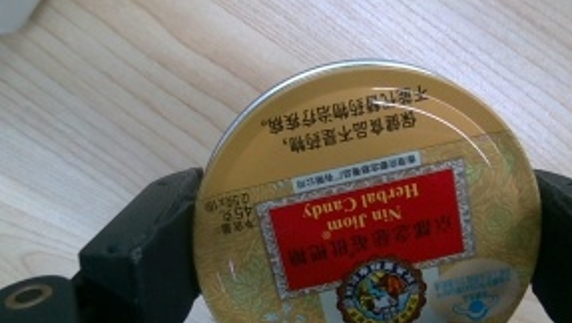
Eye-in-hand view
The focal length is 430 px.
Between pixel [443, 304] and pixel [82, 160], the object deeper in the scene is pixel [82, 160].
Between pixel [299, 292] and pixel [276, 48], the object deeper in the scene is pixel [276, 48].
As the crow flies, pixel [82, 160] to pixel [276, 48] is 8.8 centimeters.
Pixel [363, 220] is at a depth of 8.0 centimeters.
From the lens, pixel [491, 166] is about 7.8 centimeters away.
Looking through the camera, pixel [419, 168] is about 7.8 centimeters away.
